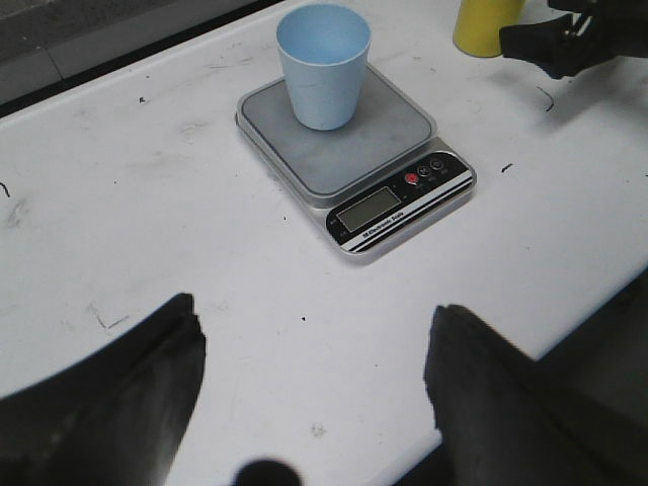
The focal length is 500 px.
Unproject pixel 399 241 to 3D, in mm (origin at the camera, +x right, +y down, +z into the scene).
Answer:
(63, 18, 422)

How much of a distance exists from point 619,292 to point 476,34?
1.005 ft

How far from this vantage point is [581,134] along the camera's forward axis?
494 mm

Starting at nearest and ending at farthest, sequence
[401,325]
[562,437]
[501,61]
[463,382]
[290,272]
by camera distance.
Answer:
[562,437]
[463,382]
[401,325]
[290,272]
[501,61]

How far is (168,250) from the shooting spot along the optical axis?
422 mm

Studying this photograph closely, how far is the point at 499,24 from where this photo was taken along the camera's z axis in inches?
21.00

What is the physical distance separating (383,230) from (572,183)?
191 millimetres

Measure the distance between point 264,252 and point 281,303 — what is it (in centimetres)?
5.0

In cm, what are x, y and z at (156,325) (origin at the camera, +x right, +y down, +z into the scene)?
(-3.2, 2.0, 9.6)

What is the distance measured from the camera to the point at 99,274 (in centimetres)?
41.0

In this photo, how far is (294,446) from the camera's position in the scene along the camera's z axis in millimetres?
336

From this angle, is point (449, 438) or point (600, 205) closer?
point (449, 438)

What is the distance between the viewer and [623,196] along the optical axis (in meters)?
0.451

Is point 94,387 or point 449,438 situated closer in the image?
point 94,387

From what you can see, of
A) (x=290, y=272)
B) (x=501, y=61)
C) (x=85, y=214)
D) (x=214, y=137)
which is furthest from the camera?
(x=501, y=61)

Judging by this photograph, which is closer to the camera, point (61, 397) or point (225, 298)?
point (61, 397)

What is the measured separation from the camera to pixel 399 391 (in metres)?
0.356

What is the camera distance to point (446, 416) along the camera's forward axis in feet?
0.347

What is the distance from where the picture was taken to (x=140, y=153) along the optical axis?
484 millimetres

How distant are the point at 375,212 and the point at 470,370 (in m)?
0.324

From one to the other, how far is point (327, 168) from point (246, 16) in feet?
0.941

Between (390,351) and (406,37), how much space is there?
14.83 inches

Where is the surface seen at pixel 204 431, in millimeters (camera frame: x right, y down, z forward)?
(-83, 144, 342)
